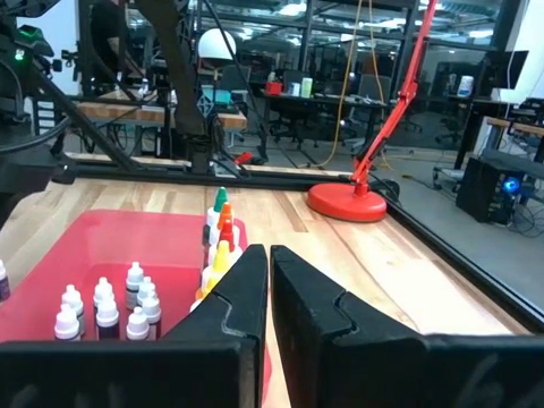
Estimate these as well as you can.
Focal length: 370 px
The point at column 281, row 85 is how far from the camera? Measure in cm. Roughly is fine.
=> 359
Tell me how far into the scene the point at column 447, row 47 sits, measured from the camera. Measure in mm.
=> 4165
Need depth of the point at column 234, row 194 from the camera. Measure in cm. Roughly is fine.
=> 74
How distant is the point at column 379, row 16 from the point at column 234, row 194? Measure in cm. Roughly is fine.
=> 369
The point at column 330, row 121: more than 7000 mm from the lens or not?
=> No.
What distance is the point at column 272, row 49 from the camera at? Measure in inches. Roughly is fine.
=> 151
